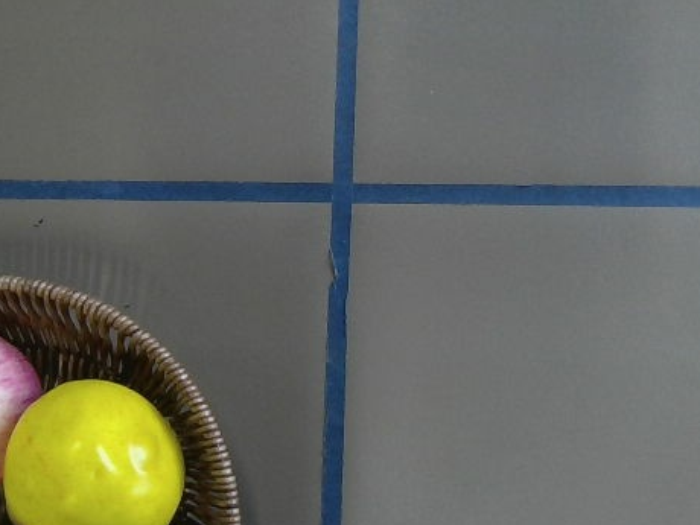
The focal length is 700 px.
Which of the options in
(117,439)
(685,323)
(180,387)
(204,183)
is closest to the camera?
(117,439)

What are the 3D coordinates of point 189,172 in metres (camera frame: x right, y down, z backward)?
(-0.082, -0.046, -0.363)

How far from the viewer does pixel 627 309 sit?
335mm

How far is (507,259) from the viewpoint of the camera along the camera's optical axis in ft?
1.123

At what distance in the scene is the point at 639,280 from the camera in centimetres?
33.5

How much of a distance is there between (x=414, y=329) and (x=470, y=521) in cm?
9.7

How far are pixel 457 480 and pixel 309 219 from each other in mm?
147

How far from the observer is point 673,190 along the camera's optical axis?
33.6 cm

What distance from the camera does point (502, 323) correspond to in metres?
0.341

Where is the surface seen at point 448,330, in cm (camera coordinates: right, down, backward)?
(4.8, 3.4, -34.3)

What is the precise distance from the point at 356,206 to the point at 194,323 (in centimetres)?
10.1

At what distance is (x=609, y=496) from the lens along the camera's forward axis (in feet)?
1.084

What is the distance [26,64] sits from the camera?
1.236 ft

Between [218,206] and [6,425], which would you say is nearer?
[6,425]

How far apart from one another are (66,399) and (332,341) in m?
0.125

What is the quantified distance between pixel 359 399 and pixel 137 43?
0.710ft

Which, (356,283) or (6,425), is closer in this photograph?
(6,425)

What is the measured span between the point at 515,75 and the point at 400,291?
120mm

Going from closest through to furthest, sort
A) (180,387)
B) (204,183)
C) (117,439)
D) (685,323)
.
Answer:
(117,439) < (180,387) < (685,323) < (204,183)

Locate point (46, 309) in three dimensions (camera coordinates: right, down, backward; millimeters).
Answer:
(-140, 22, -327)

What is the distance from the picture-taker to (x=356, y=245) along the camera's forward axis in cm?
35.1

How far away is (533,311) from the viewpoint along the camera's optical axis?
0.339 meters

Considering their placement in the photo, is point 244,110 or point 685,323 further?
point 244,110
